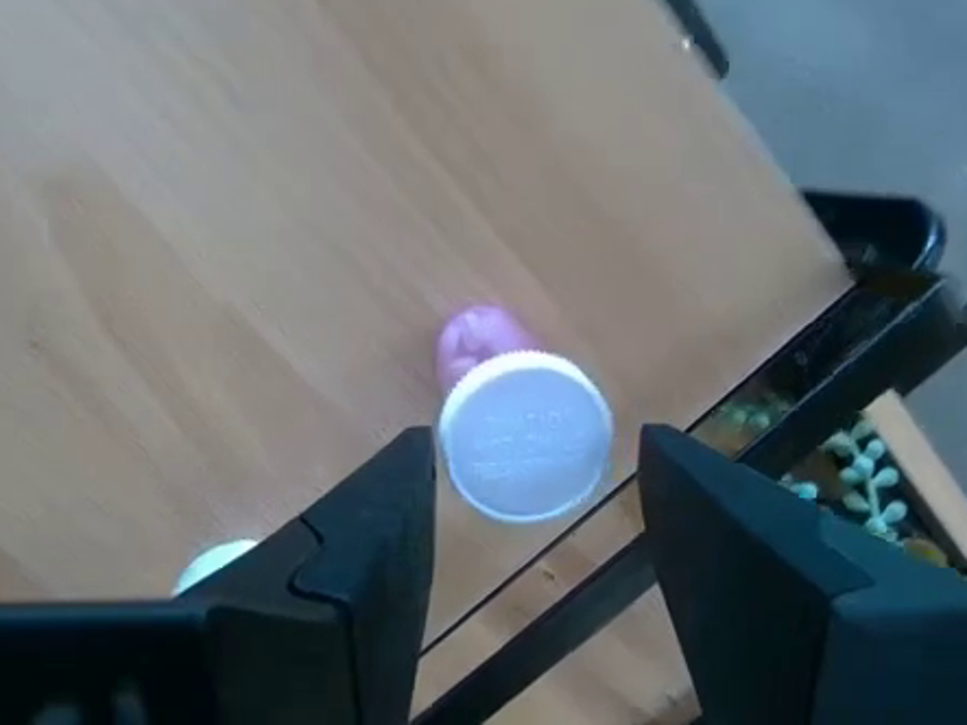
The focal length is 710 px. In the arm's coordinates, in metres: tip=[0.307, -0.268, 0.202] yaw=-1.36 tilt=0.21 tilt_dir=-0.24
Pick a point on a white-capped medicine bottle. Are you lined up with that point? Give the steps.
White-capped medicine bottle: at (524, 440)
Going straight down, the gripper lands at: (552, 453)
Gap right in the image ≈ -0.005 m
Gap up in the image ≈ 0.004 m
Image right, in the arm's axes = (cos(yaw), sin(yaw)) = (cos(-1.36), sin(-1.36)) = (0.209, -0.978)
Image up, in the arm's axes = (-sin(yaw), cos(yaw)) = (0.978, 0.209)
Move = gap right · image right + gap up · image up = -0.005 · (0.209, -0.978) + 0.004 · (0.978, 0.209) = (0.003, 0.006) m
Target = tip + move = (0.307, -0.268) + (0.003, 0.006) = (0.310, -0.262) m
Length of the move = √(0.003² + 0.006²) = 0.007 m
Lined up (within 0.02 m)? 0.007 < 0.02, so yes
